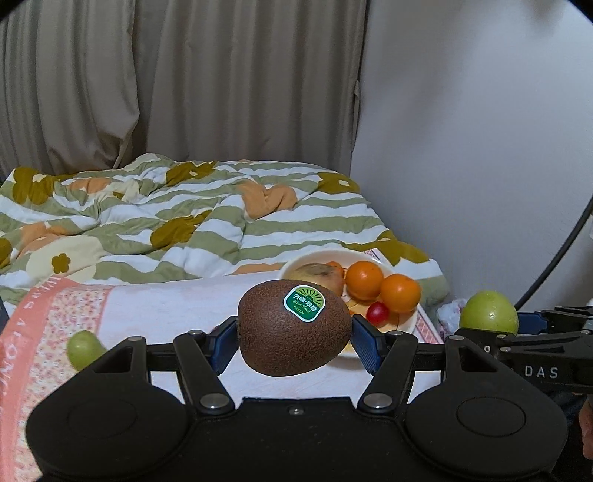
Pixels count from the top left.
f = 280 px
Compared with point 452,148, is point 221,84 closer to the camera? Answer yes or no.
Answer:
no
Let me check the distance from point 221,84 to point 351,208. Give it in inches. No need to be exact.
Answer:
Looks like 34 inches.
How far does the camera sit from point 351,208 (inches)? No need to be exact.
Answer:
Approximately 38 inches.
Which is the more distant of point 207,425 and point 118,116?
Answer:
Point 118,116 is farther.
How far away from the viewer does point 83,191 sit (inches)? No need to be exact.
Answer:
The depth is 32 inches.
